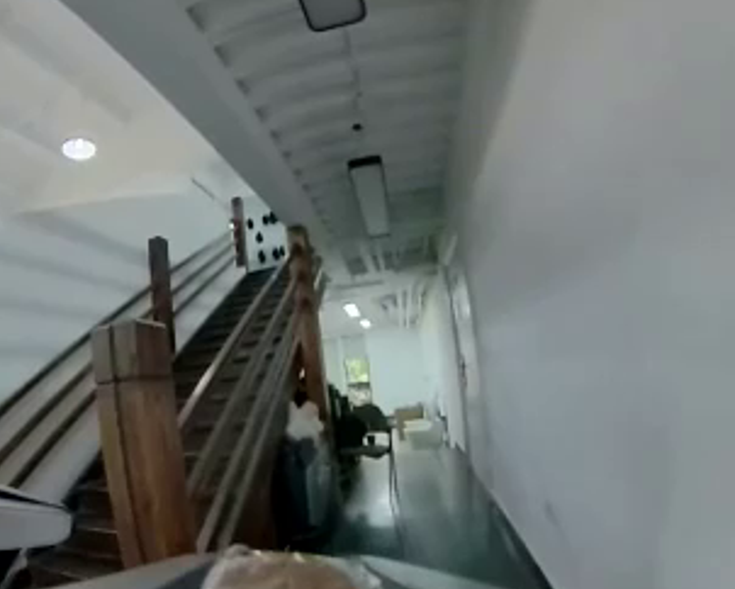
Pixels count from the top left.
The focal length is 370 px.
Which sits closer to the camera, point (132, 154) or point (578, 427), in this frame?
Point (578, 427)
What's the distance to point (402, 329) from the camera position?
5.75 meters
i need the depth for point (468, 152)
2.24 meters
